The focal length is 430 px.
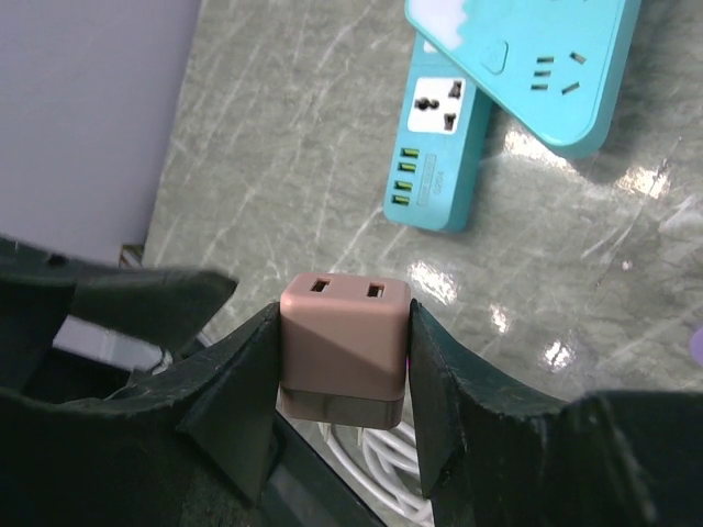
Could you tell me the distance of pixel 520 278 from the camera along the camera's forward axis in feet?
0.893

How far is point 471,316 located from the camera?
0.292 meters

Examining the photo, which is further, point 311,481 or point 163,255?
point 163,255

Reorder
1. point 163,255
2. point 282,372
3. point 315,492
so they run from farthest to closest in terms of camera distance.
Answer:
1. point 163,255
2. point 315,492
3. point 282,372

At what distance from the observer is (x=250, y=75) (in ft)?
1.445

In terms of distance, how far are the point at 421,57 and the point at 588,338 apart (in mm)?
201

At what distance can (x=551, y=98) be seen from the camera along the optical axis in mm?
203

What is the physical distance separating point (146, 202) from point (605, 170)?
0.573m

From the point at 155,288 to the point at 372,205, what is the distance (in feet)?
0.684

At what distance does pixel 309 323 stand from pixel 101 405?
0.228 feet

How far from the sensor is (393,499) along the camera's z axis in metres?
0.325

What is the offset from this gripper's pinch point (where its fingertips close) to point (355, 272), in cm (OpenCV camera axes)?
(0.2, -0.9, 20.6)

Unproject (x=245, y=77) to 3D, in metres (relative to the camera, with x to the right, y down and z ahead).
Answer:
(-0.119, -0.191, 0.447)

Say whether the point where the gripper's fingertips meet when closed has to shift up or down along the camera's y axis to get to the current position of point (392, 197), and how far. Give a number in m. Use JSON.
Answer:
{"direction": "up", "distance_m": 0.061}

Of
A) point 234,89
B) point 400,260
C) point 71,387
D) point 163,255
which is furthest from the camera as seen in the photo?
point 163,255

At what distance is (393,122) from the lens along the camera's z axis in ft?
1.088

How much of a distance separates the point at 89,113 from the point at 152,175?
108 mm

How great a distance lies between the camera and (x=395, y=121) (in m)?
0.331

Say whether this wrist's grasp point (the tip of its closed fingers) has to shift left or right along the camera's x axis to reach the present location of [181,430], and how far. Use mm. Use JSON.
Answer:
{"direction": "left", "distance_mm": 22}

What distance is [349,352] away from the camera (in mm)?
130

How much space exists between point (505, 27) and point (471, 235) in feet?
0.414

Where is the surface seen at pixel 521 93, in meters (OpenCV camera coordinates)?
(0.079, -0.082, 0.211)

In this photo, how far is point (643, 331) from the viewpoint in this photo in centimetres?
23.1

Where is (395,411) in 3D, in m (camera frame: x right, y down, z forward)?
(0.012, 0.048, 0.138)

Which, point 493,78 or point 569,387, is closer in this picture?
point 493,78

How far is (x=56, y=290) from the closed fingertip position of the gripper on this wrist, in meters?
0.117

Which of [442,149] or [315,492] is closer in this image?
[442,149]
